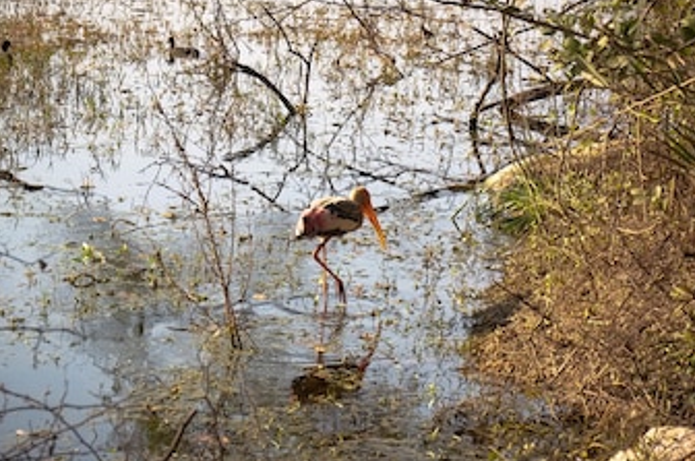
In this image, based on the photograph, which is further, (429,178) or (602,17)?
(429,178)

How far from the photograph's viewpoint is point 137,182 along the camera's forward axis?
11808mm

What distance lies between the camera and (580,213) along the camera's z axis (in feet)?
25.5

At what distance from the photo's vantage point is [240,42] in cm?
1656

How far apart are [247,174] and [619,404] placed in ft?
18.3

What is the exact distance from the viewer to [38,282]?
954cm

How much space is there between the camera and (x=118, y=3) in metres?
18.1

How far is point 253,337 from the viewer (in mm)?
9008

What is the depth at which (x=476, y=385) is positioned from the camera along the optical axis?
27.8 ft

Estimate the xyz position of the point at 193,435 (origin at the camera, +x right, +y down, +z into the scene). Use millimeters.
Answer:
(-656, 872, 7611)

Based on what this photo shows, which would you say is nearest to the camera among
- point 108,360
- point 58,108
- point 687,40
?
point 687,40

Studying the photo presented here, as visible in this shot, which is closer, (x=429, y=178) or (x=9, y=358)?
(x=9, y=358)

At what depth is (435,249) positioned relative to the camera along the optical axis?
10.7 metres

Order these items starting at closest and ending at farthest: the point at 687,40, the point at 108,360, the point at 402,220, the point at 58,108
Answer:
1. the point at 687,40
2. the point at 108,360
3. the point at 402,220
4. the point at 58,108

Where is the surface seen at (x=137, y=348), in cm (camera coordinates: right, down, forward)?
(-102, 57, 869)

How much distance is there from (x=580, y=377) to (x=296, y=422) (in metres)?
1.28

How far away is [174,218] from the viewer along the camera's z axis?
11.0m

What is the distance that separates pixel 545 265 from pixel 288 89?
5.97 metres

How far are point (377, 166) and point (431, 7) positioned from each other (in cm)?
529

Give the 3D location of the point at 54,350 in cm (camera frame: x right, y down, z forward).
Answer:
(-140, 58, 859)

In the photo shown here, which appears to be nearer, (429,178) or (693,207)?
(693,207)

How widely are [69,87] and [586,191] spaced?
7075 millimetres

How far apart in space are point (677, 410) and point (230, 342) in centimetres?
267
